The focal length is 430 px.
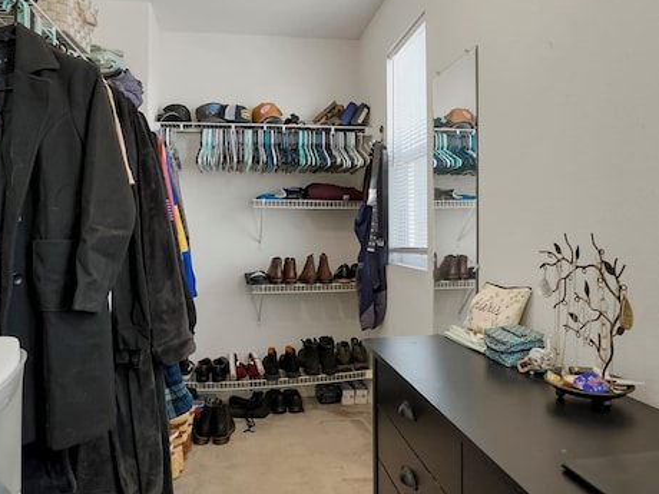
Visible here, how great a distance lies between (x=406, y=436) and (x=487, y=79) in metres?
1.27

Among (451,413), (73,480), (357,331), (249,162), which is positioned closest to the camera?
(451,413)

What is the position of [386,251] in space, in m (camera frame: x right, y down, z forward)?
(0.36, 0.02, 2.79)

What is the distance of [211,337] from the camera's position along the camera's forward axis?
3.10 m

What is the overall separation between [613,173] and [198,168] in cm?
256

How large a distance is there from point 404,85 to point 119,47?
1.81m

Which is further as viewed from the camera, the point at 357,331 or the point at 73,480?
the point at 357,331

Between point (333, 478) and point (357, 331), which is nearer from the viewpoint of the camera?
point (333, 478)

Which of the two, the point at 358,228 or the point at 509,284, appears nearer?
the point at 509,284

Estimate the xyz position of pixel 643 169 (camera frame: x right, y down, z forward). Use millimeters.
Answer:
(711, -179, 1012)

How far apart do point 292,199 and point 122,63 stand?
1.36m

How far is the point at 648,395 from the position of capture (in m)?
1.02

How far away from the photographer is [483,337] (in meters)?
1.43

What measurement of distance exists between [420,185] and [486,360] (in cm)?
120

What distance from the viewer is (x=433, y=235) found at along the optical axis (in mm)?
2121

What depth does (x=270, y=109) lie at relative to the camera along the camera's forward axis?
2.87 m

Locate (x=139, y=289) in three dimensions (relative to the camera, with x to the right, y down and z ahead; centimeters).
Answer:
(-57, 13, 125)

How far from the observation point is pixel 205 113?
2799mm

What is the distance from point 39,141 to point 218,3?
6.81 ft

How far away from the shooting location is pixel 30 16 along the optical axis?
47.7 inches

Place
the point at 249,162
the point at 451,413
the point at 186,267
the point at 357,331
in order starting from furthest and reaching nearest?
1. the point at 357,331
2. the point at 249,162
3. the point at 186,267
4. the point at 451,413

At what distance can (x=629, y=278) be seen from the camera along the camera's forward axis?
1.06 metres

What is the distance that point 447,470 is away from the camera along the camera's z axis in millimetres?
961
